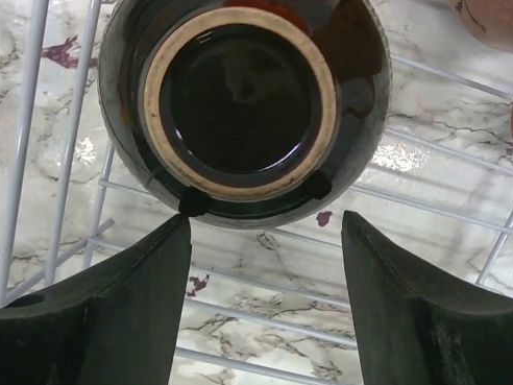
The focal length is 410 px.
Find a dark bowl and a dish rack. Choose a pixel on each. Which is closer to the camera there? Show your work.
Dark bowl: pixel (245, 65), depth ≈ 11.5 cm
Dish rack: pixel (507, 230), depth ≈ 22.8 cm
Comparison: 11.5 < 22.8
Closer: dark bowl
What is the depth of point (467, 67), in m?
0.20
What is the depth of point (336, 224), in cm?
22.1
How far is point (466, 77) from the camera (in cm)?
20.0
